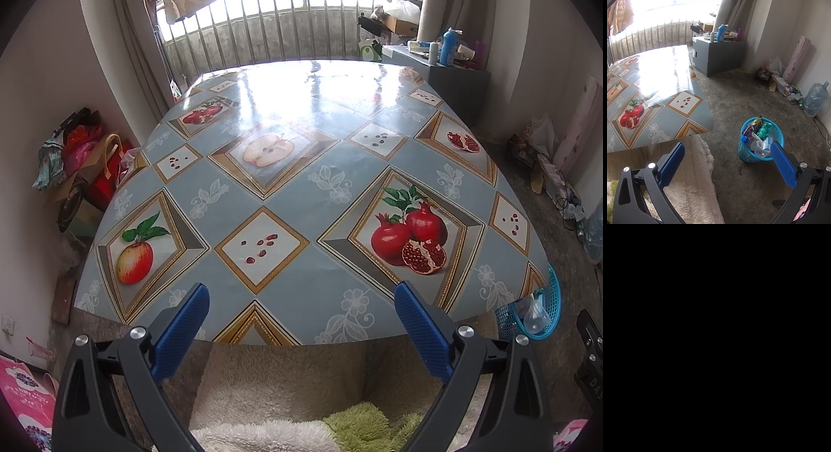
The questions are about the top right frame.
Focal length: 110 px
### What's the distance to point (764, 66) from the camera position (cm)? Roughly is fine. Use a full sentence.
The camera sees point (764, 66) at a depth of 133 centimetres.

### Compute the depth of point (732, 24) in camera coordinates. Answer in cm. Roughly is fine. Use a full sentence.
The estimated depth of point (732, 24) from the camera is 109 centimetres.

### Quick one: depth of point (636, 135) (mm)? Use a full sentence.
In camera coordinates, point (636, 135) has a depth of 173 millimetres.

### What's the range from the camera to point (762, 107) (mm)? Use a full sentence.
Point (762, 107) lies at roughly 948 millimetres from the camera.

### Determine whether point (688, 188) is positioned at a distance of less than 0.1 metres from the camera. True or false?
False.

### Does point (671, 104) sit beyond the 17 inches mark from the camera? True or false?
False.

